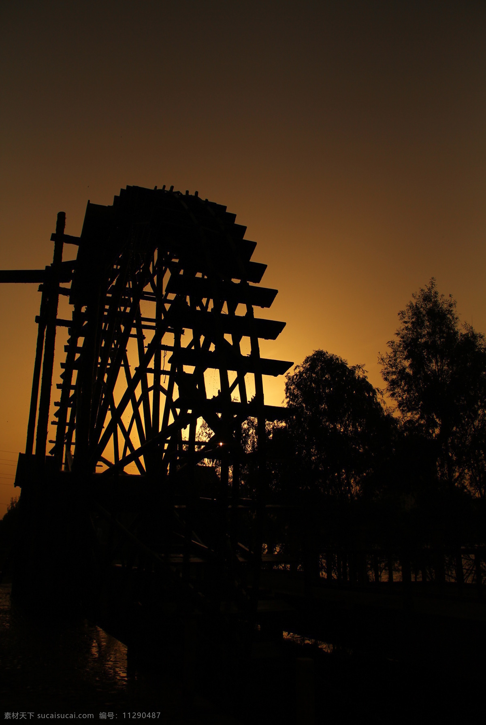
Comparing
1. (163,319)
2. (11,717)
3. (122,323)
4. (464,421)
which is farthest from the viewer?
(464,421)

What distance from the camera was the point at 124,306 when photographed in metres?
9.91

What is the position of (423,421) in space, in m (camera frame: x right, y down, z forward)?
(6.55, 2.13, 18.39)

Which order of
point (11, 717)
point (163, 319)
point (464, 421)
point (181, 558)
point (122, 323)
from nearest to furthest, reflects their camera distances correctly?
point (11, 717)
point (181, 558)
point (163, 319)
point (122, 323)
point (464, 421)

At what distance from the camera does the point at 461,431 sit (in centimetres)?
1753

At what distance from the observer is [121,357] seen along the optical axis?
7.46 metres

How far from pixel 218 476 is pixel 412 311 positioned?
997 centimetres

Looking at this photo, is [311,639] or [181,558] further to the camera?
[311,639]

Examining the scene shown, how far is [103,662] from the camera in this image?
4.55m

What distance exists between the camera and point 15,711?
10.8ft

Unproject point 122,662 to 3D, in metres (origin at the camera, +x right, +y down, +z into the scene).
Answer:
(-1.09, 2.71, 4.59)

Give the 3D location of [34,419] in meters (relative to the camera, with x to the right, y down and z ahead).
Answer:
(-4.49, 1.24, 10.95)

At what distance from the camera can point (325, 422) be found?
17.8 metres

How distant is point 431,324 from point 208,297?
14.4m

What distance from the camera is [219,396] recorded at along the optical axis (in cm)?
608

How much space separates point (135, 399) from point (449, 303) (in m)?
15.3

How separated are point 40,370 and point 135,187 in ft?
16.8

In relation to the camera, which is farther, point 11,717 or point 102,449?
point 102,449

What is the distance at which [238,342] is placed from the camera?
7.22 metres

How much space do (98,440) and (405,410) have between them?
44.1 ft

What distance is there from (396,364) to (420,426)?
2723 millimetres

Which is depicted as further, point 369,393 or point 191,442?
point 369,393

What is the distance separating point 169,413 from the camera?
25.0 feet
